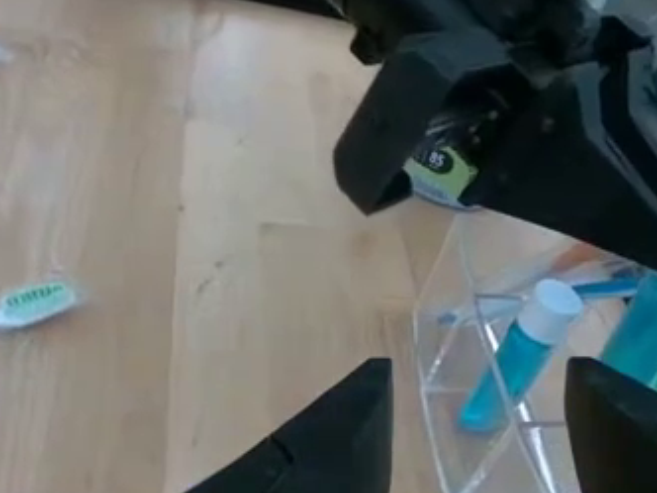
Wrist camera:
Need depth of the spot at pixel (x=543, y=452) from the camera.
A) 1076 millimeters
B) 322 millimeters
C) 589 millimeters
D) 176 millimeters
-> B
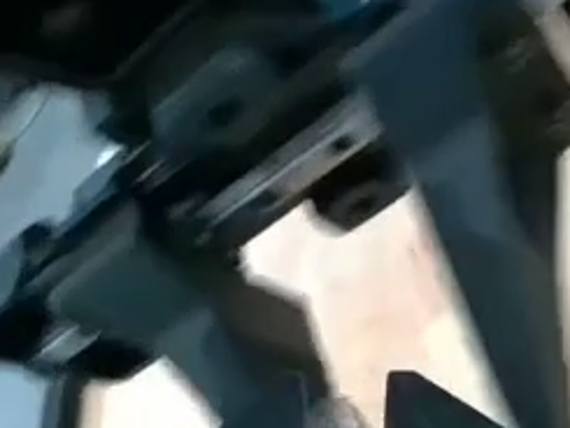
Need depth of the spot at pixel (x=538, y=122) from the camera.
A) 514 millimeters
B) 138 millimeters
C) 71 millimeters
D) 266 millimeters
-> B
